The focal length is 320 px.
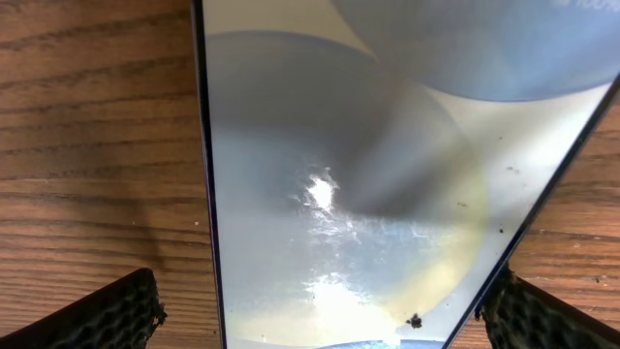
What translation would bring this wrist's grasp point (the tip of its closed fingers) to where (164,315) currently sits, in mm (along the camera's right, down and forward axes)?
(-50, 15, 14)

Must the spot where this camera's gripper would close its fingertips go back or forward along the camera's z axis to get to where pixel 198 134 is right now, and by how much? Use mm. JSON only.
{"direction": "back", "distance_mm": 22}

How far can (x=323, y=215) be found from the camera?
3.15 inches

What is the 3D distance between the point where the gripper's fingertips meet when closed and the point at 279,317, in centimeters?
1.7

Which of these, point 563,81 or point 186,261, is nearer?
point 563,81

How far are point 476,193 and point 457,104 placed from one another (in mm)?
24

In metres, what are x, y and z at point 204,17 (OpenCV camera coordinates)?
(-0.019, -0.029, 0.057)

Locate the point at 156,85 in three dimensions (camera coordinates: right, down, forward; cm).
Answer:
(-3.3, -1.9, 6.8)

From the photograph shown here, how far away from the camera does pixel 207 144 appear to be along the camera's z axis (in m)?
0.072

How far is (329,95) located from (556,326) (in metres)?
0.068

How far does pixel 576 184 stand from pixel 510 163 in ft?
0.067

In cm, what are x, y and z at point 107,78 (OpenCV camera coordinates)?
(-4.4, -2.1, 6.7)

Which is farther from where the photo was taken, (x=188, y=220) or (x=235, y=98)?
(x=188, y=220)

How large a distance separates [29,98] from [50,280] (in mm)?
71

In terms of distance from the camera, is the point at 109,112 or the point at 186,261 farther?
the point at 186,261

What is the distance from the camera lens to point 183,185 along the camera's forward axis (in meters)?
0.082

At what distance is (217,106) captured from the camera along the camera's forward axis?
67 millimetres

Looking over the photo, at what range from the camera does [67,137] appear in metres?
0.076

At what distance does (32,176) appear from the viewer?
84 millimetres

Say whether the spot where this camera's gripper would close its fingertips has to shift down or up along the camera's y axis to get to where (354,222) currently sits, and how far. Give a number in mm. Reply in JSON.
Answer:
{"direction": "up", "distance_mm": 22}

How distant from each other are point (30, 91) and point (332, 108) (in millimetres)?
68

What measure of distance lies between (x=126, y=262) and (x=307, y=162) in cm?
7.2

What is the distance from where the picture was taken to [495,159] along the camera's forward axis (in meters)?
0.070

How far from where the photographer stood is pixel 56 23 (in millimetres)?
62

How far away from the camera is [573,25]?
54 millimetres
